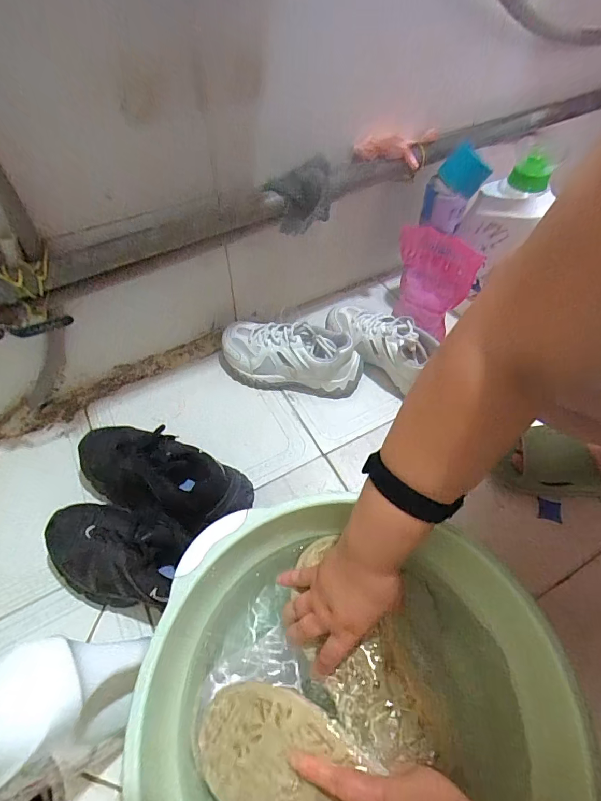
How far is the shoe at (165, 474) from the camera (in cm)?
55.6
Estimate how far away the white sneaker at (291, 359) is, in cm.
68.2
